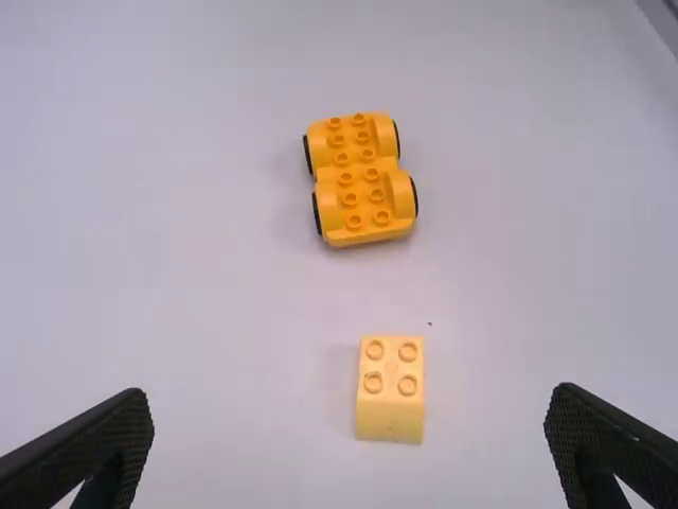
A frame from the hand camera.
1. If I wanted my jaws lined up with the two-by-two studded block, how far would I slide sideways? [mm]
Right: 19 mm
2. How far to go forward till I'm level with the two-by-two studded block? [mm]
73 mm
